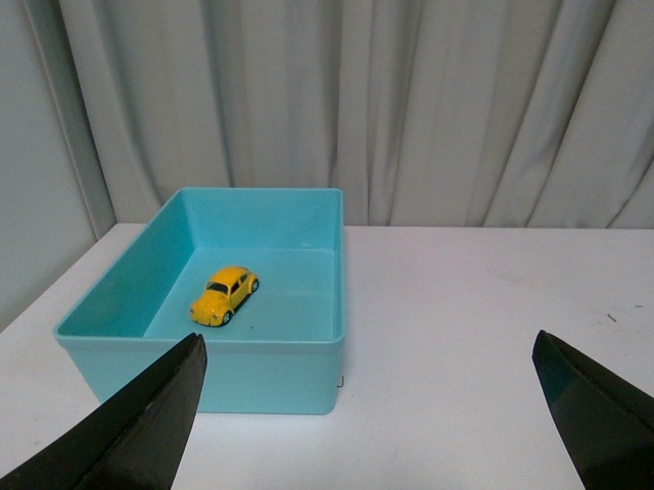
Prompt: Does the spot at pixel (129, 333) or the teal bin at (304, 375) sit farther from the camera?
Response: spot at pixel (129, 333)

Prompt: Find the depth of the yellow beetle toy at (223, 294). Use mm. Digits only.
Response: 458

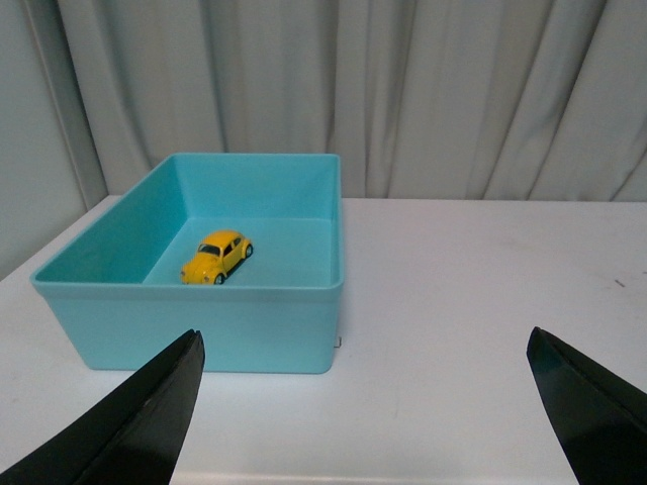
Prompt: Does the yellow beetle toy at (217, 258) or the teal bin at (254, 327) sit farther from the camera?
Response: yellow beetle toy

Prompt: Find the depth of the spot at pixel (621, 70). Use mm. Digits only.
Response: 542

